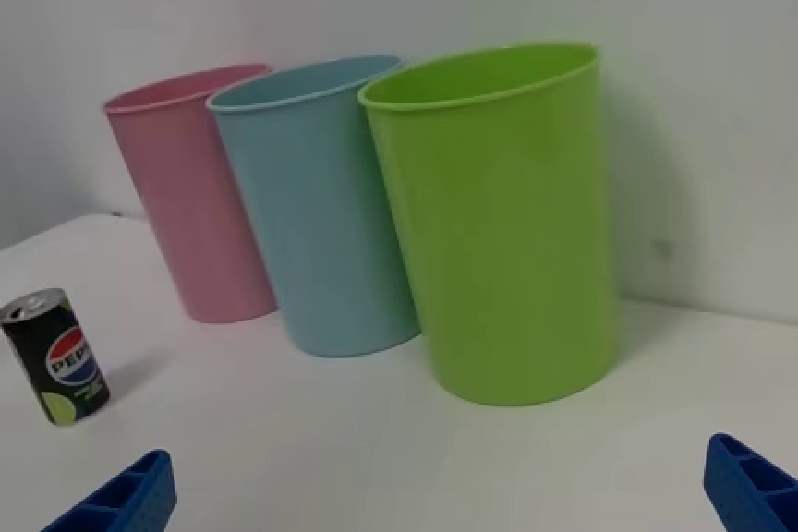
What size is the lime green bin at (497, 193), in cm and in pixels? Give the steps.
Real size ≈ 26.5 cm
Edges: (476, 52), (511, 403)
Size in pixels = √((511 - 476)² + (403 - 52)²) = 353 px
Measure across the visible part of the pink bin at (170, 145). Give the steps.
Real size ≈ 25.5 cm
Edges: (186, 74), (193, 316)
Size in pixels = √((193 - 186)² + (316 - 74)²) = 242 px
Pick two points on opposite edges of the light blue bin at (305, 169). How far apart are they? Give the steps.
Real size ≈ 26.4 cm
Edges: (301, 66), (356, 353)
Size in pixels = √((356 - 301)² + (353 - 66)²) = 292 px
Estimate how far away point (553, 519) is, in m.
0.412
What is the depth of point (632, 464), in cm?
43.8
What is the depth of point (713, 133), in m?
0.515
